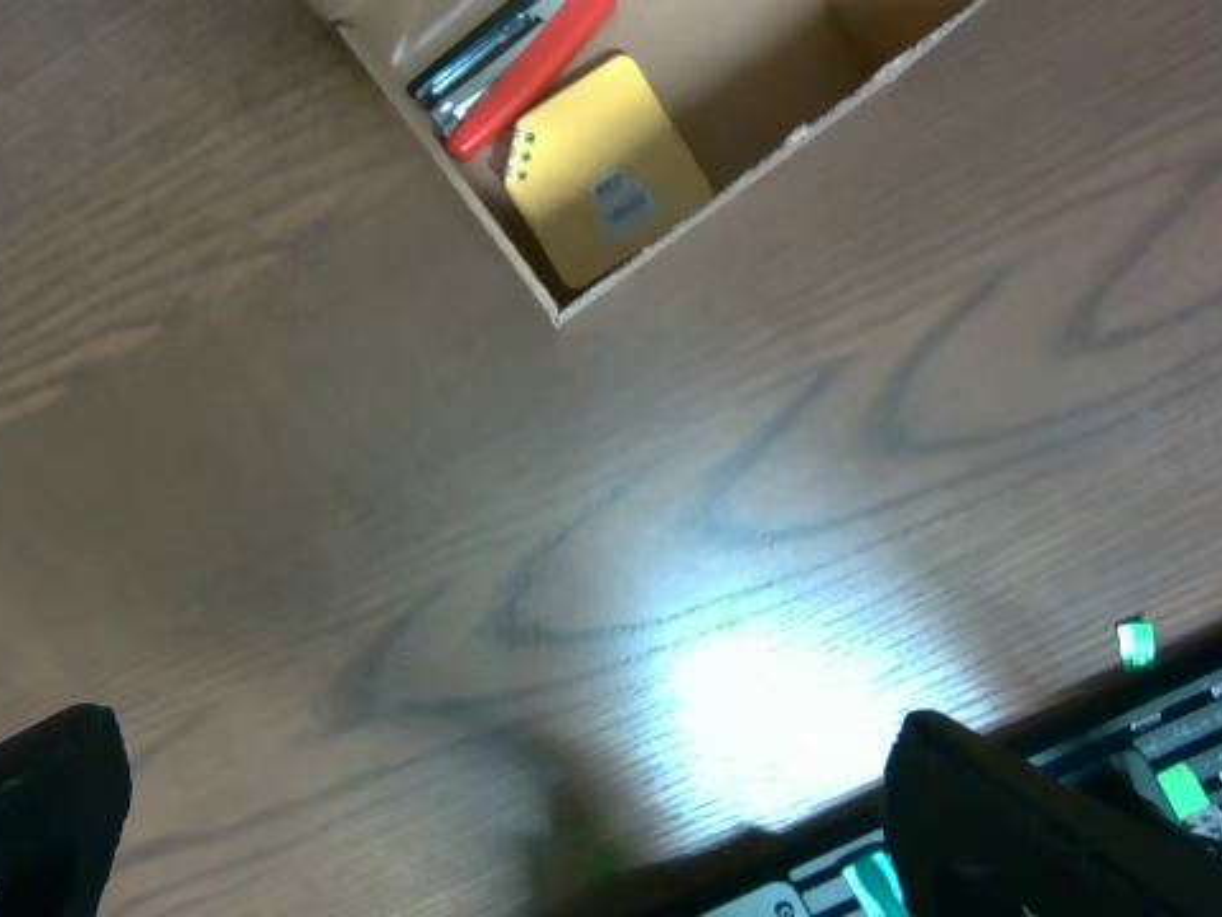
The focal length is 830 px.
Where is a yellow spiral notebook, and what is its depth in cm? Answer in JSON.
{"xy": [602, 179], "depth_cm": 38.2}
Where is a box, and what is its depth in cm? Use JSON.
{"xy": [759, 64], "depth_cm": 38.0}
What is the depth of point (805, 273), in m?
0.390
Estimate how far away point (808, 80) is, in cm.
37.9
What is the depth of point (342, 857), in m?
0.446
